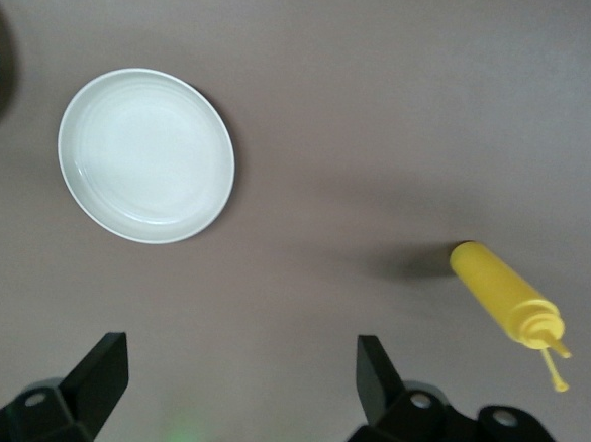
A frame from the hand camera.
Quick check: fingertips to the mustard bottle, along the approach axis, how far? No need to be exact.
20 cm
Relative to the gripper, is the mustard bottle on the left?
No
